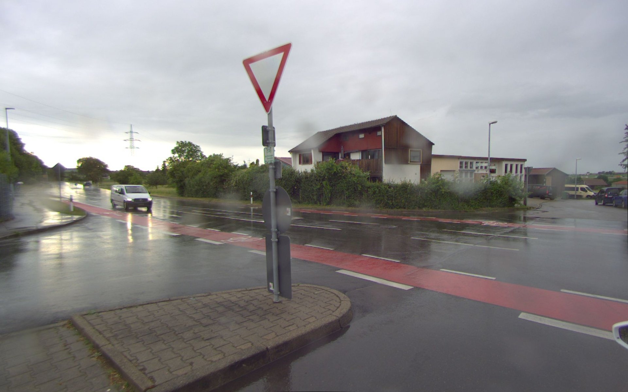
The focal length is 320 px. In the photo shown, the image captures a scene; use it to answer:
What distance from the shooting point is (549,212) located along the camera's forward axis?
1910 centimetres

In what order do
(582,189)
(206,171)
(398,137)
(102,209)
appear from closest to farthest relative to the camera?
(102,209)
(398,137)
(206,171)
(582,189)

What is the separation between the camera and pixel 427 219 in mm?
22646

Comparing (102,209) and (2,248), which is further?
(102,209)

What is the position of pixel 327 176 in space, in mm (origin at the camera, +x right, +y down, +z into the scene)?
(898, -1744, 26781)

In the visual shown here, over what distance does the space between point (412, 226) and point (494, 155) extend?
28.2 metres

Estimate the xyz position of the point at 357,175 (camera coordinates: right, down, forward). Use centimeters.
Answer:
(315, -170, 2456)

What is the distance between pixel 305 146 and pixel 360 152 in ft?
21.7

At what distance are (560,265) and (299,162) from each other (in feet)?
116

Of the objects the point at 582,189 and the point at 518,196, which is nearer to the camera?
the point at 518,196

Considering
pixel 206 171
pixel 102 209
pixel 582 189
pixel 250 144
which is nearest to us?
pixel 250 144

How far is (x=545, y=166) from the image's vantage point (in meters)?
52.0

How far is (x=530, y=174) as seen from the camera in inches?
2294

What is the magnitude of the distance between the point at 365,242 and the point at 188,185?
2781cm

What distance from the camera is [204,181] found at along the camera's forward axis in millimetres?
39305

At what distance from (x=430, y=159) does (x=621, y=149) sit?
48004 mm

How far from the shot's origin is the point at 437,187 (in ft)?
74.2

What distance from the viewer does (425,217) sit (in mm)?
22668

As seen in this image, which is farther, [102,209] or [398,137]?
[398,137]

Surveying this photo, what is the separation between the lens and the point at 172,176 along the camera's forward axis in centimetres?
4443

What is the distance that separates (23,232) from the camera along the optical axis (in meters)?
11.0

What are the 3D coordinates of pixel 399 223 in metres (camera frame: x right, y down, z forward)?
(5.89, 1.71, 22.89)

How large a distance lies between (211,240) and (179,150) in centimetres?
7540
